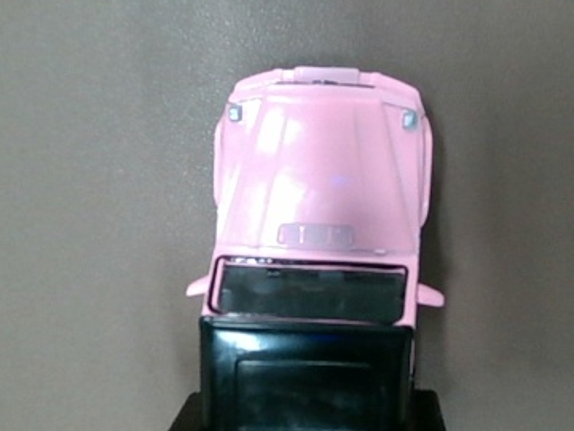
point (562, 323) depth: 16.5 cm
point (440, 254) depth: 16.7 cm
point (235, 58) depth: 16.5 cm
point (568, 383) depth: 16.7 cm
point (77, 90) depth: 17.2 cm
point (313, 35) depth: 16.1 cm
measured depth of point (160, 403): 18.4 cm
